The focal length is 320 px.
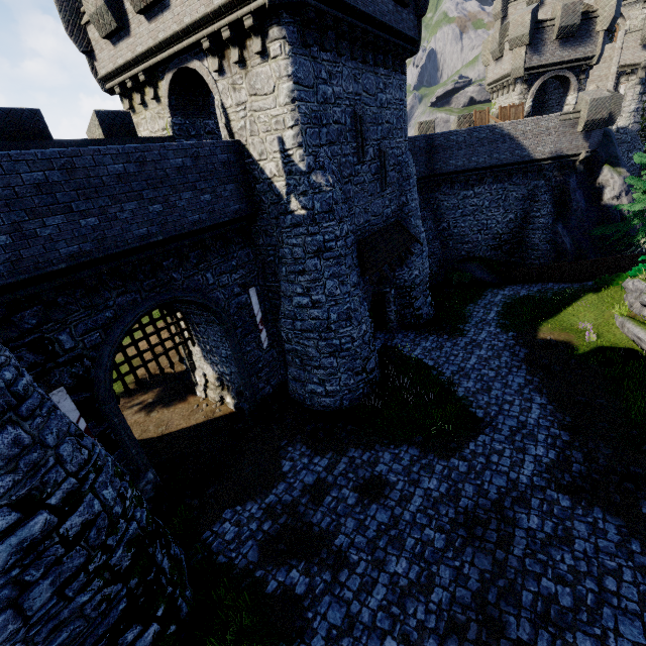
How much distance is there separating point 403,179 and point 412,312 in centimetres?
765

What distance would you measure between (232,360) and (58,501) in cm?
875

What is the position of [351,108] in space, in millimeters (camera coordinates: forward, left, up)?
(12672, -1129, 8415)

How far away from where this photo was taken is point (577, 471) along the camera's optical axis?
10.2m

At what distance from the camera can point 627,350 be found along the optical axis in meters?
14.7

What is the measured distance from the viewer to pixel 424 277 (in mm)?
20094

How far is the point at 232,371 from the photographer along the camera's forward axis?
48.8 feet

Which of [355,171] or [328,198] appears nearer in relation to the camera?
[328,198]

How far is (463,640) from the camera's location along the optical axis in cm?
702

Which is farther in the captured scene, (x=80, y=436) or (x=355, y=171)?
(x=355, y=171)

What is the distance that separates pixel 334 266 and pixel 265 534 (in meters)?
9.22

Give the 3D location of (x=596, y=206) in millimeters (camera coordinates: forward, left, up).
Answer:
(23438, -19812, 8459)

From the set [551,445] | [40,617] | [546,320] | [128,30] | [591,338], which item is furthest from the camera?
[546,320]

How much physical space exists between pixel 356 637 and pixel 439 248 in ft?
76.8

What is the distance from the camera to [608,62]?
104ft

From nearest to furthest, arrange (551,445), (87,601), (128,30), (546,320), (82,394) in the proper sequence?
1. (87,601)
2. (82,394)
3. (551,445)
4. (128,30)
5. (546,320)

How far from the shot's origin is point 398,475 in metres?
11.0

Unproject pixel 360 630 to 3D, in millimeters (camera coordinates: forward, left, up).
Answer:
(7555, -885, -7189)

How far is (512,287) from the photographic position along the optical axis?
23.1 m

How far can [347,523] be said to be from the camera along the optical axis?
9.81 meters

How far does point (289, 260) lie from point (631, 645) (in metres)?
13.3

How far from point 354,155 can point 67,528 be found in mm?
14306

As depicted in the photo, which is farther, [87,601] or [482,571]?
[482,571]
